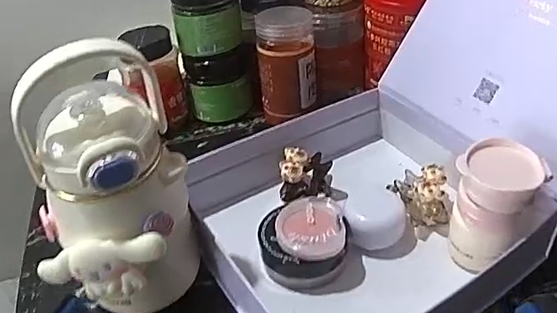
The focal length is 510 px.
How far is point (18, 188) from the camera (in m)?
0.68
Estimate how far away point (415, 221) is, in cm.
41.0
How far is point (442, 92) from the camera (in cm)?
44.4
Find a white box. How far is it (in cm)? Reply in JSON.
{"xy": [548, 7], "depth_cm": 38.7}
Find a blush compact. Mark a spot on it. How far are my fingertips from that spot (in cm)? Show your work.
Where the fingertips would meet: at (302, 276), depth: about 13.1 cm
Blush compact: at (303, 236), depth: about 35.9 cm
Ahead = object depth - fingertip depth = 35.9 - 13.1 = 22.8 cm
Right of the fingertips: about 0.0 cm
Down from the fingertips: about 3.1 cm
Total distance = sqrt(ahead^2 + right^2 + down^2) = sqrt(22.8^2 + 0.0^2 + 3.1^2) = 23.0 cm
